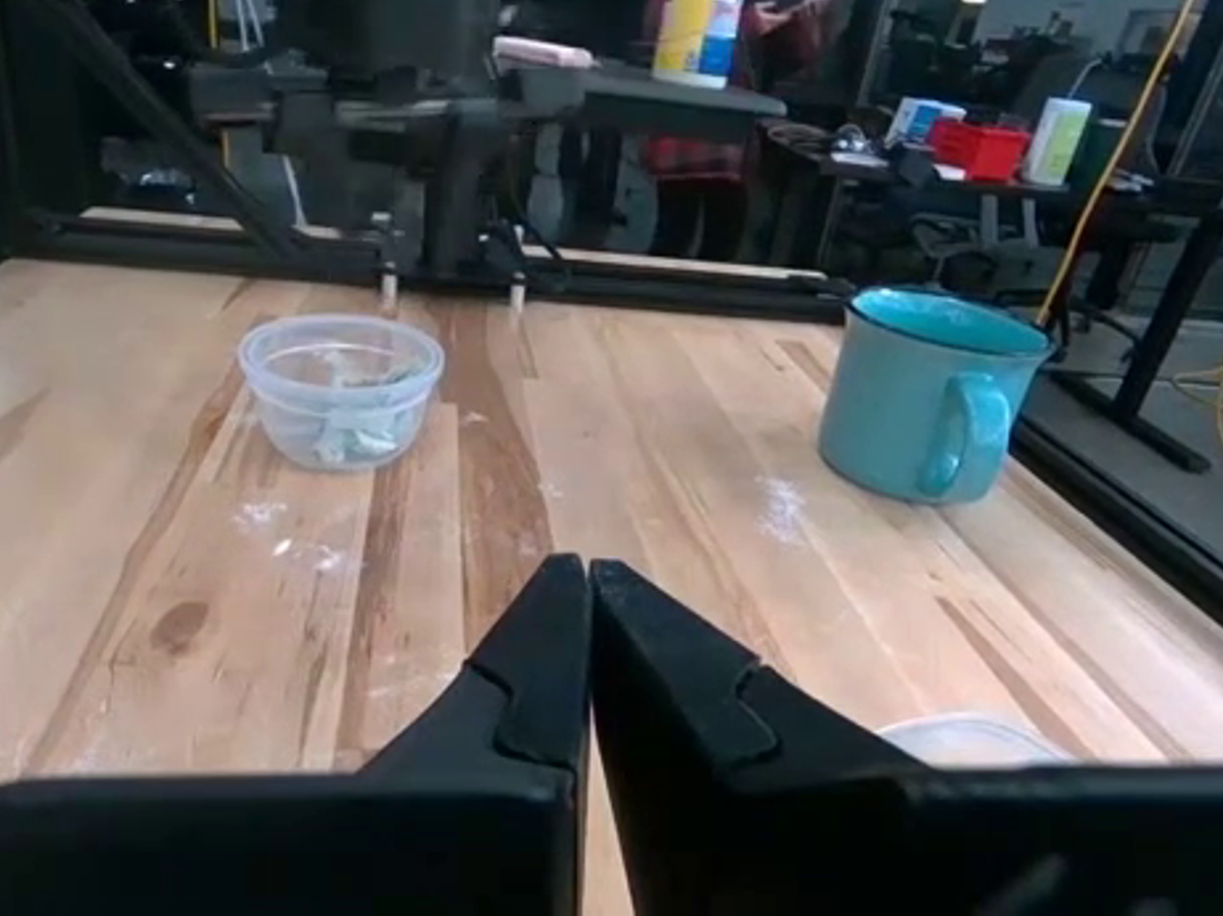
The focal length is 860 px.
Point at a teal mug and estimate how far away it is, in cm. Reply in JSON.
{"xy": [938, 364], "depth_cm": 44.3}
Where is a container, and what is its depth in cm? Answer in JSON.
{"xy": [337, 369], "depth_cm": 50.3}
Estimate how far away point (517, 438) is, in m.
0.503
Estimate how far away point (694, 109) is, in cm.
119.5
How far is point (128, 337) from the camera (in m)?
0.571
